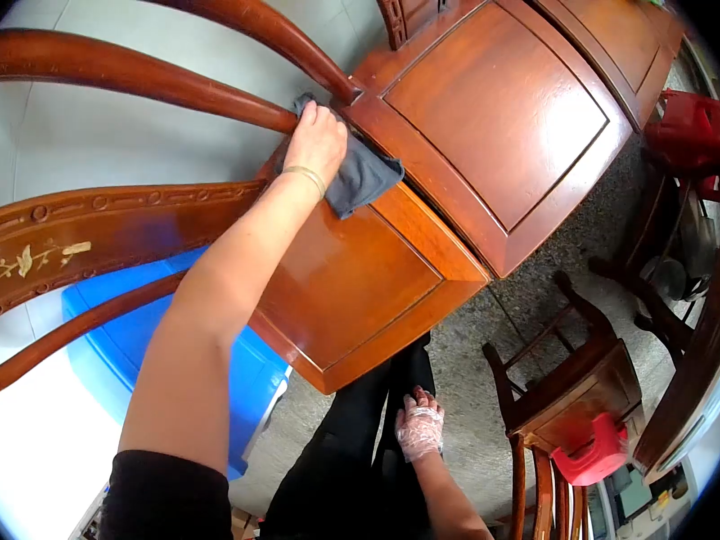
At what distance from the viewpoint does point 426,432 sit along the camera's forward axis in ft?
1.441

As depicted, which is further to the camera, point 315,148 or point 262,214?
point 315,148

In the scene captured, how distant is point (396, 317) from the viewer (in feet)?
1.531

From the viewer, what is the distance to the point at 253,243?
0.237m

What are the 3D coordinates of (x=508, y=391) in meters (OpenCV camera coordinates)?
(0.464, 0.372, 0.704)

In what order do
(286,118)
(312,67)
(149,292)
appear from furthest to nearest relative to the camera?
(149,292) → (286,118) → (312,67)

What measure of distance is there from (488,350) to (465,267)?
0.675 m

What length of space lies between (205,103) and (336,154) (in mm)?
178

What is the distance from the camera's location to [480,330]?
0.919 metres

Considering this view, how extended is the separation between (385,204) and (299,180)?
151 millimetres

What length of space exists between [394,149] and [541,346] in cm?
97.7

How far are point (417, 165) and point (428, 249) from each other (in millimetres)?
126

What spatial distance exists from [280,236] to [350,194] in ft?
0.541

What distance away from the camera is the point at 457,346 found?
0.965 metres

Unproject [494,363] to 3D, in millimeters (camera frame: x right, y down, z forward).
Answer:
(466, 315, 827)

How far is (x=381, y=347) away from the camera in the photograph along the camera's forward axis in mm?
497

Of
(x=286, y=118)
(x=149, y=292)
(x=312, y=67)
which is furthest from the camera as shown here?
(x=149, y=292)

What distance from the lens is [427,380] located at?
0.662m

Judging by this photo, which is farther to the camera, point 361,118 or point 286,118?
point 361,118

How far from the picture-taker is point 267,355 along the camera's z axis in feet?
1.721

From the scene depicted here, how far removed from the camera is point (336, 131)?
33.1cm

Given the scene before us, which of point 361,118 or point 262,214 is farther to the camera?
point 361,118

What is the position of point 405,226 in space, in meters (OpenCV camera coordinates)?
(0.068, -0.065, 0.403)
